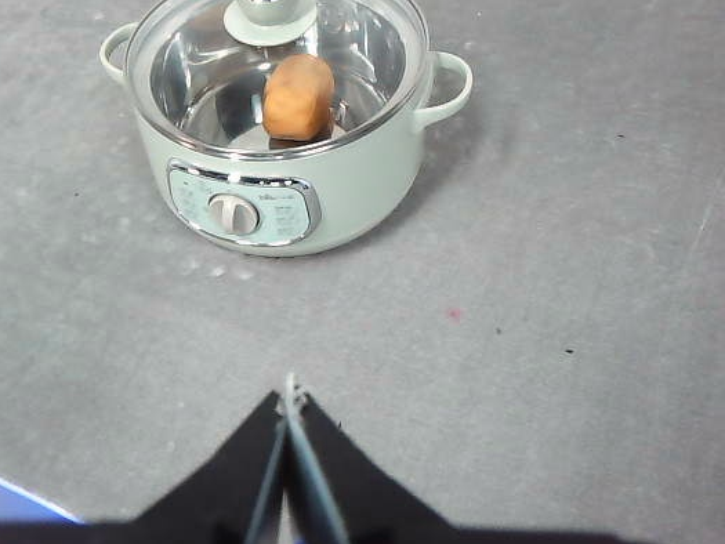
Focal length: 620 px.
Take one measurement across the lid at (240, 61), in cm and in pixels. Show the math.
True size ≈ 23.7 cm
Opposite edges: (126, 72), (429, 45)
Size in pixels = √((429 − 126)² + (72 − 45)²) = 304 px
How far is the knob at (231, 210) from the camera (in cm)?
47.4
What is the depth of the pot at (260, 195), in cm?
48.7
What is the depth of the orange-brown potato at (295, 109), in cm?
52.7
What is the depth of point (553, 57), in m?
0.650
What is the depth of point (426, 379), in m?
0.471
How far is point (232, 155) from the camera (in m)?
0.435
